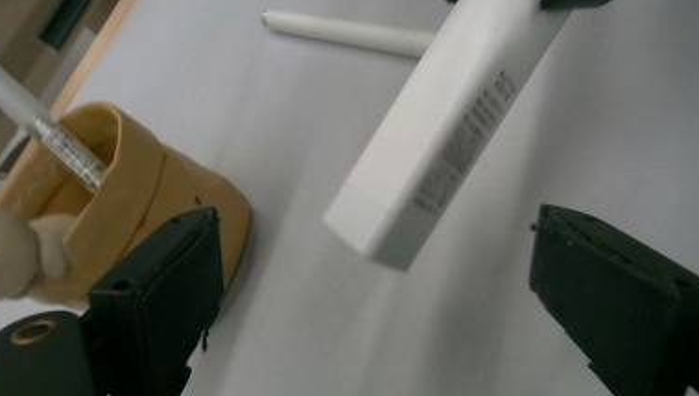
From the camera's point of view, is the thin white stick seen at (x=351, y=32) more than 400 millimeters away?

no

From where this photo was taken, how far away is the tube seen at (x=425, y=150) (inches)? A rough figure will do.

3

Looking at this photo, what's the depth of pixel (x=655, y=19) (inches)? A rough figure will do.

6

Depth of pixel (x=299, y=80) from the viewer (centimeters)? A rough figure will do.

23

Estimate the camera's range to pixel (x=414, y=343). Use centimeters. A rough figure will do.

14

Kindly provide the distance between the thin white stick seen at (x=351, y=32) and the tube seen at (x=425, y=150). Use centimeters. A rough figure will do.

15

